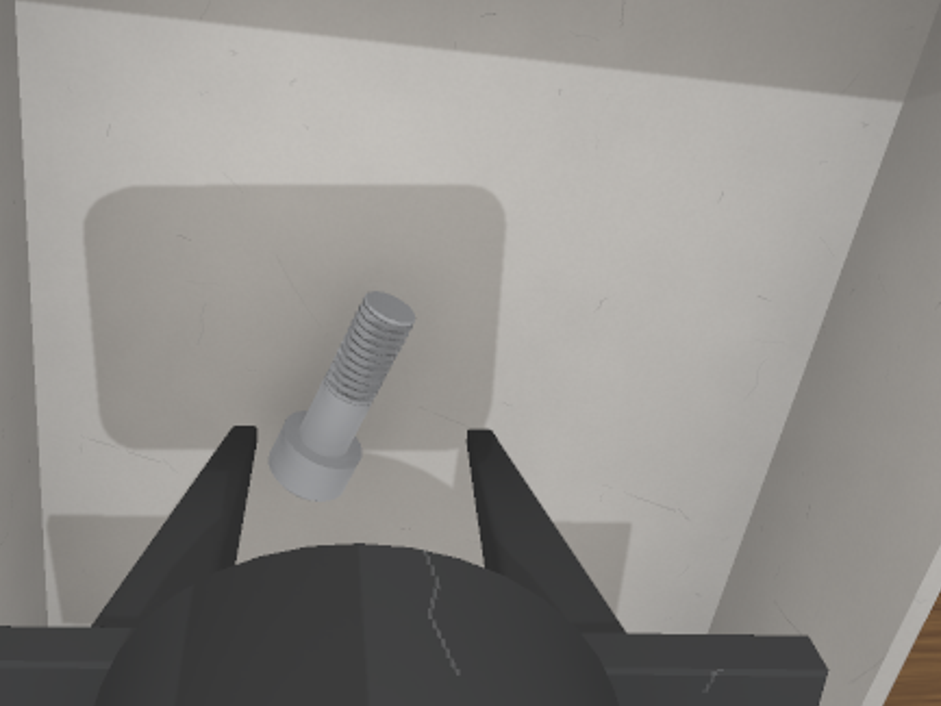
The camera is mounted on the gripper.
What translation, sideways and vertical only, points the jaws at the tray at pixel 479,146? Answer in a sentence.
Before approaching the tray, the arm must first move 2.0 centimeters to the right and 5.3 centimeters up.

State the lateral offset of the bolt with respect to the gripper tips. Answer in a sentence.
The horizontal offset in the image from the tool tip to the bolt is 0.3 centimeters to the left.

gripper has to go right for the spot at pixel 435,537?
yes

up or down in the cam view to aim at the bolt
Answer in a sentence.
In image space, the end effector points at the bolt after moving up.

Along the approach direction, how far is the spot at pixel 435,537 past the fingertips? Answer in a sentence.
Along where the gripper points, the separation between its tips and the spot at pixel 435,537 is 0.8 centimeters.

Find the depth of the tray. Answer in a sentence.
The range from the camera to the tray is 14.5 centimeters.

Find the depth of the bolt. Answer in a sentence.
Looking through the camera, the bolt is about 15.1 centimeters away.

